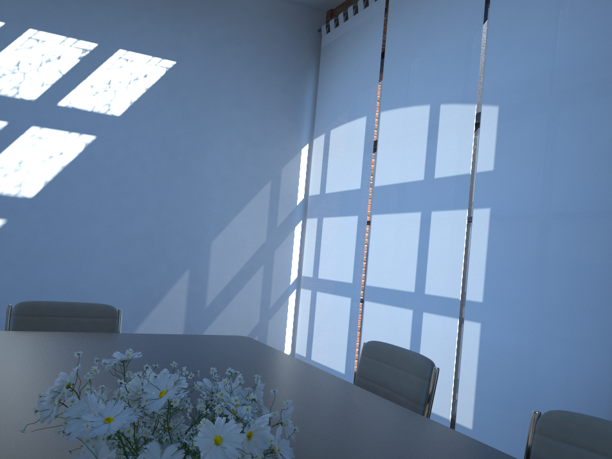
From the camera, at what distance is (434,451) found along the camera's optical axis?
4.51ft

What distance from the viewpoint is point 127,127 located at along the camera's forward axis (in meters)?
5.45

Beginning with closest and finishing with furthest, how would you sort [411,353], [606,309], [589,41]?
1. [411,353]
2. [606,309]
3. [589,41]

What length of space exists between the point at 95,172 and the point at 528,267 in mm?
3878

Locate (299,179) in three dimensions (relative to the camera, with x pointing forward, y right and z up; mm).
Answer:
(6257, -67, 550)

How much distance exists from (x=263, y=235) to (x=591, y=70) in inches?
143

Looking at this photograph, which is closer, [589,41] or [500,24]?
[589,41]

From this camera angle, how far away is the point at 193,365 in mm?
2151

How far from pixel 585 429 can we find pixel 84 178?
485 cm

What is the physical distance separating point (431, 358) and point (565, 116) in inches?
73.5

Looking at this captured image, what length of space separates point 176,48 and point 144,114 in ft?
2.45

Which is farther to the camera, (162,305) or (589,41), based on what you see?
(162,305)

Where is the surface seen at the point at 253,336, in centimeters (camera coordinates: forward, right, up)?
(600, -56, -114)

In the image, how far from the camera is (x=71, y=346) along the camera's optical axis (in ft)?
7.62

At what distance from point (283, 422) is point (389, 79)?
15.1ft

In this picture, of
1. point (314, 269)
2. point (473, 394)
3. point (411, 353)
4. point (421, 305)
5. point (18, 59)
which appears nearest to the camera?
point (411, 353)

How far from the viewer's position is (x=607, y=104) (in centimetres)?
308

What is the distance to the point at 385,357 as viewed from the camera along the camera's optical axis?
7.75 feet

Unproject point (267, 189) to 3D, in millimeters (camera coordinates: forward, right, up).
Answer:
(6080, -414, 419)

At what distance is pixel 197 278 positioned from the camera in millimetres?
5733

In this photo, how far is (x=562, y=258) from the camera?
3218 mm

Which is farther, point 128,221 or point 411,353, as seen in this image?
point 128,221

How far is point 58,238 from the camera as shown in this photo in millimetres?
5166
